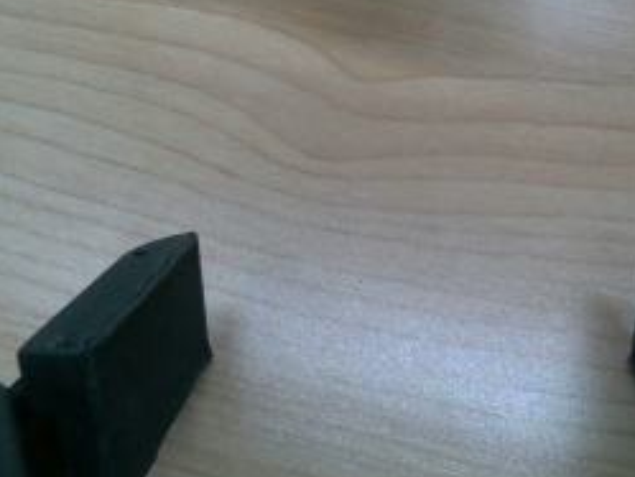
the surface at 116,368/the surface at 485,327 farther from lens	the surface at 485,327
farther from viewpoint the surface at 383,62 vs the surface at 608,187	the surface at 383,62
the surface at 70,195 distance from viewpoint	5.0 inches
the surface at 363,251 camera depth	4.5 inches
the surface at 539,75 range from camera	5.2 inches
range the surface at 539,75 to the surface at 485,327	2.6 inches
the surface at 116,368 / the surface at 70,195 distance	2.8 inches
